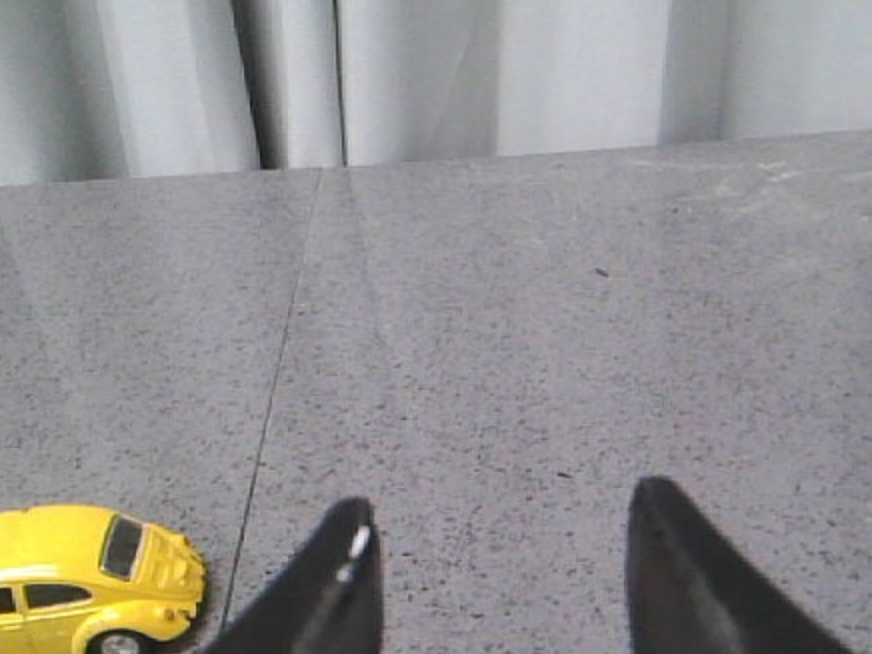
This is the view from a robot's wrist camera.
**Question:** fingers -> the yellow beetle @ (85, 585): lateral, vertical, depth? Answer in m. No need to be exact.
**Answer:** left 0.13 m, down 0.12 m, forward 0.16 m

